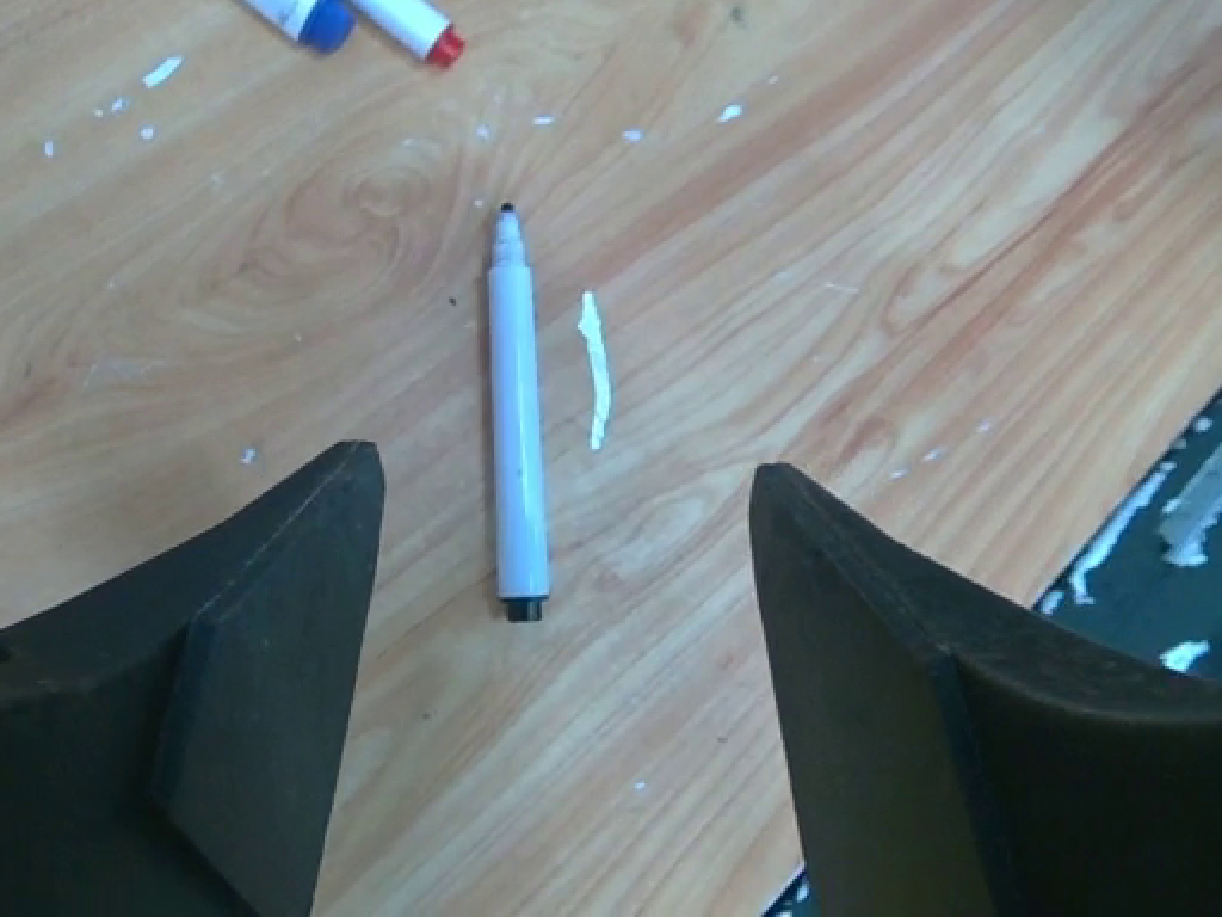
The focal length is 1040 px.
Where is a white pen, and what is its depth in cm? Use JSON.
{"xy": [509, 282], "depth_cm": 21.1}
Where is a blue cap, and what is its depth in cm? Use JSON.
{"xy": [328, 27], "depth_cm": 20.9}
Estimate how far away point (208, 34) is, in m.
0.209
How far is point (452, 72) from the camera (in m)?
0.224
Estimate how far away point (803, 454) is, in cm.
23.3
